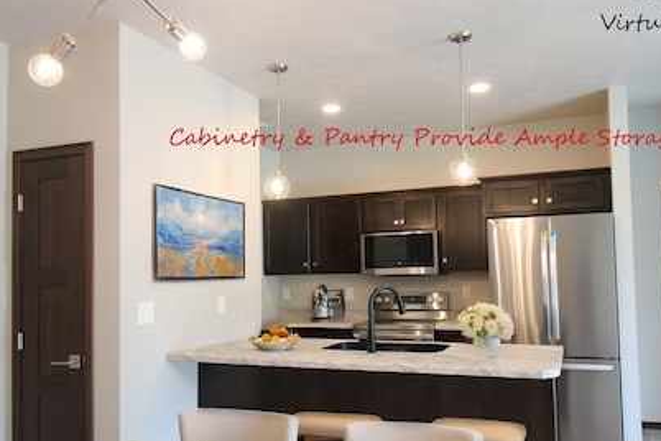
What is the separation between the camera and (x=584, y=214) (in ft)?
13.2

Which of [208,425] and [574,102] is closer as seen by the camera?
[208,425]

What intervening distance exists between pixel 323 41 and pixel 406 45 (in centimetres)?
50

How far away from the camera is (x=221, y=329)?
365 centimetres

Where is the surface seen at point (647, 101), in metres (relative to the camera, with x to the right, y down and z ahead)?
(2.54, -0.95, 4.29)

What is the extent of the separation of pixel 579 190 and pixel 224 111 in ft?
9.15

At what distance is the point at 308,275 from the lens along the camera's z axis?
564cm

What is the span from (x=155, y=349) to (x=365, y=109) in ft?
8.45

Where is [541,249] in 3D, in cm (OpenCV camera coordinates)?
(161, 22, 402)

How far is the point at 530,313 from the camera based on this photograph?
4008mm

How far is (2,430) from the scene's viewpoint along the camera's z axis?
10.3 ft

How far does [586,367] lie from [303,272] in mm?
2751

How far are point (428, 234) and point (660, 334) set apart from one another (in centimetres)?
213

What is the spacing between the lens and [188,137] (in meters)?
3.52

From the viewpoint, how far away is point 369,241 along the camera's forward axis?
5.18 meters

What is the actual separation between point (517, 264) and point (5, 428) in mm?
3547

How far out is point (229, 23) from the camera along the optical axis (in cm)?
308

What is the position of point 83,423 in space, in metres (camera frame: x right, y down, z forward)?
(-1.31, 1.09, 2.91)

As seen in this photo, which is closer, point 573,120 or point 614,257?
point 614,257

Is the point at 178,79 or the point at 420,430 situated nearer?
the point at 420,430

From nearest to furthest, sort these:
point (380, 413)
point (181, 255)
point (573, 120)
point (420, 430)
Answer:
point (420, 430) → point (380, 413) → point (181, 255) → point (573, 120)

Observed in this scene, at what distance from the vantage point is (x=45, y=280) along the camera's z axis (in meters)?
3.16

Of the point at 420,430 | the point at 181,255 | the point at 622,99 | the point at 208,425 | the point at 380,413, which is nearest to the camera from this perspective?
the point at 420,430
